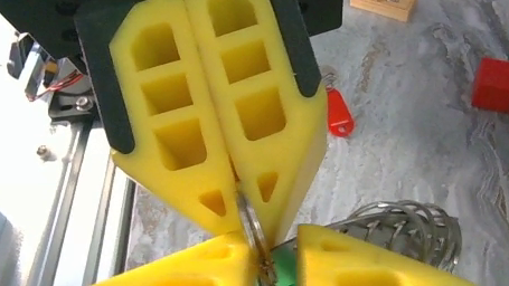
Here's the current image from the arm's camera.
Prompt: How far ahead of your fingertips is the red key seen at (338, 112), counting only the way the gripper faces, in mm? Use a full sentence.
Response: Only counting the approach direction, the red key seen at (338, 112) is forward of the fingertip plane by 236 mm.

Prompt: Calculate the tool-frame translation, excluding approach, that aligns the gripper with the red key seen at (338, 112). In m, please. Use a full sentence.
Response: The sideways and vertical offset from the gripper's axis to the red key seen at (338, 112) is 0.053 m right and 0.098 m down.

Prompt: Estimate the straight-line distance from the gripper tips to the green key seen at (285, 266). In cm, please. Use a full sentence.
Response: Measured at the fingertips, my distance to the green key seen at (285, 266) is 0.7 cm.

